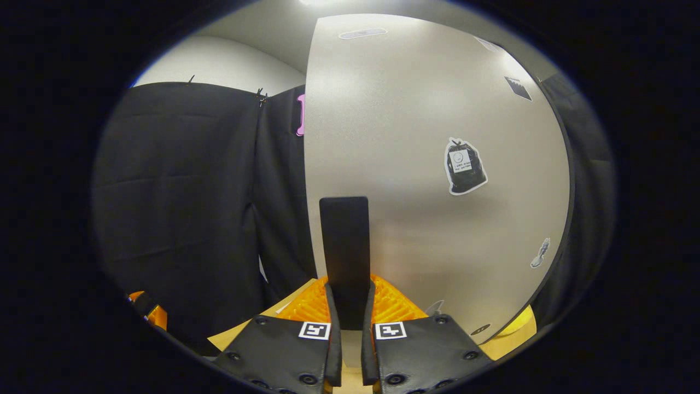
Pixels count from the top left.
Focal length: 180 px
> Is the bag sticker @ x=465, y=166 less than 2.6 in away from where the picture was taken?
nope
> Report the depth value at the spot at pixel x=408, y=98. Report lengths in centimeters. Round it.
approximately 13 cm
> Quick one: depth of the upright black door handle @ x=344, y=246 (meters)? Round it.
approximately 0.11 m
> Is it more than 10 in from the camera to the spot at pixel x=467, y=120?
nope
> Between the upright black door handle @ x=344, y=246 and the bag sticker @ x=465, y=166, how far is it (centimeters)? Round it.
approximately 12 cm
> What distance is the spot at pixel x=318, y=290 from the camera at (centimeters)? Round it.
approximately 11 cm
